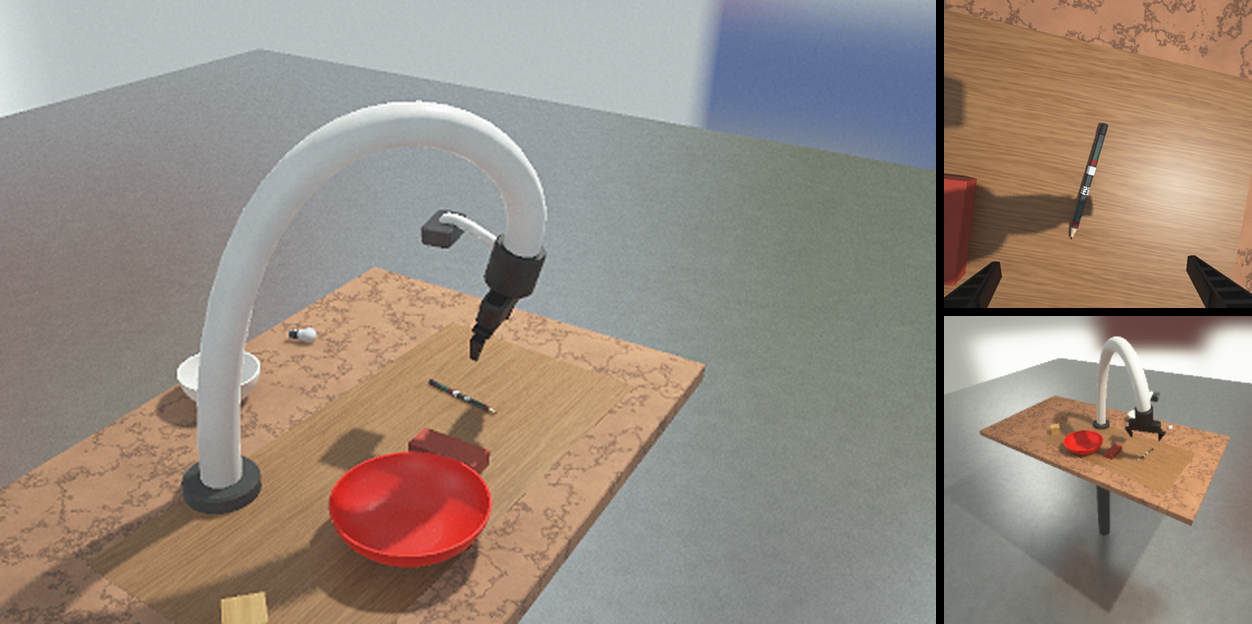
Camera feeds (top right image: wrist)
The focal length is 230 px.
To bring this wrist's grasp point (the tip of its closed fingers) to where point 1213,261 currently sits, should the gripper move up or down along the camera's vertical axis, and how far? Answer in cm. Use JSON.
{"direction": "down", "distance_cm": 5.1}

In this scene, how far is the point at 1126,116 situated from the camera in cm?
23.9

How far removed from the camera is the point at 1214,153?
9.68 inches

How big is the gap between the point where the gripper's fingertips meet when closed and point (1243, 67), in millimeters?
253

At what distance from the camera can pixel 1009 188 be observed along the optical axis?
0.230 metres

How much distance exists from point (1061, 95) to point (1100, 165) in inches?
3.20

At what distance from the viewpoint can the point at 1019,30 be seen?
231mm

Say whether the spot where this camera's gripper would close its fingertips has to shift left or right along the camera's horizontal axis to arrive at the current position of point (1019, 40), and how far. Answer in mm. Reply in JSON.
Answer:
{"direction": "left", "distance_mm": 76}

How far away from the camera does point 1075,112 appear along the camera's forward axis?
0.235m

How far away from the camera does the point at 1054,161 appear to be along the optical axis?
0.233 meters

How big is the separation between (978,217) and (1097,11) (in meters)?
0.239

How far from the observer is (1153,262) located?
0.788 ft

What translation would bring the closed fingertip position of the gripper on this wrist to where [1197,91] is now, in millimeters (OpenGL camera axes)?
(107, 130, -114)

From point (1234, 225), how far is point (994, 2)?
0.336m

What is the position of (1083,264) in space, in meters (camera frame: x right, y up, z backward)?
(-0.015, -0.112, -0.235)

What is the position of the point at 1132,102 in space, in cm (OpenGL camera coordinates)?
(3.6, 5.3, -23.9)

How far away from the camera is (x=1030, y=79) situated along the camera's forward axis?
0.232m

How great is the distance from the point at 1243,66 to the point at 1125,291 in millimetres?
269

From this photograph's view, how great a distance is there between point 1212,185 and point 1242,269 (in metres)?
0.097

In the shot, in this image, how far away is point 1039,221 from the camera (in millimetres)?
232

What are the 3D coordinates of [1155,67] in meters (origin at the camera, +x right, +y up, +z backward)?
(0.060, 0.090, -0.241)

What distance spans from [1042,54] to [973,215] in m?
0.174
